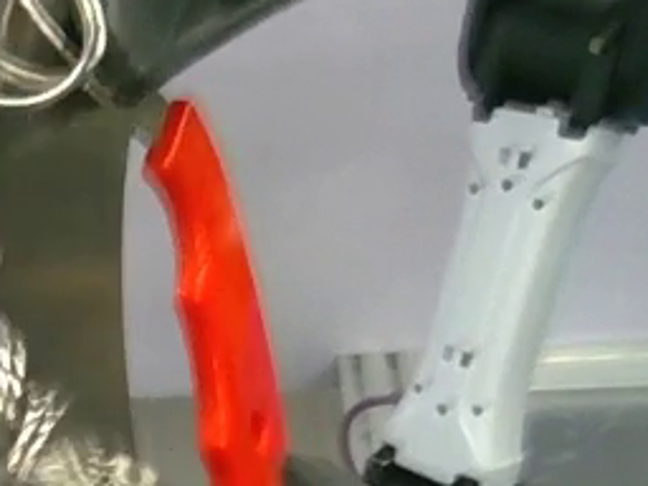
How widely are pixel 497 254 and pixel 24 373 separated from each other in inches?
18.60

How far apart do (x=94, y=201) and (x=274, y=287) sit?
0.78m

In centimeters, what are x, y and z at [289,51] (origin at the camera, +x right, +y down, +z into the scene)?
(-2.8, -13.8, 82.6)

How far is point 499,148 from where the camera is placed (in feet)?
1.93

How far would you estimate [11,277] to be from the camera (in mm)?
133

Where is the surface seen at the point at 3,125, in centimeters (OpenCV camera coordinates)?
(-4.1, -1.5, 13.7)

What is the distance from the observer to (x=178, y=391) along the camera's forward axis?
0.94m

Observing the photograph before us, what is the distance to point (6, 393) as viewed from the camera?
0.13 meters

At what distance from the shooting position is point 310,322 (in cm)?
94.2

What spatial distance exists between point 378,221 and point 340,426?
16.5cm

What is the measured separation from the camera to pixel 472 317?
59.7 centimetres

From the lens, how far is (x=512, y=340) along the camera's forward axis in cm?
58.8

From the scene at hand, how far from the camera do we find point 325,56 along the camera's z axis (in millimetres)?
828

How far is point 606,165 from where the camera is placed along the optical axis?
589 mm

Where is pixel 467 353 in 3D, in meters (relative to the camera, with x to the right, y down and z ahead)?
(0.071, 0.059, 0.600)

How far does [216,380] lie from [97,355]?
0.05 meters

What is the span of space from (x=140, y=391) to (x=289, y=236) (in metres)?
0.19

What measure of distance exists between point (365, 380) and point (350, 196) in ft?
0.52
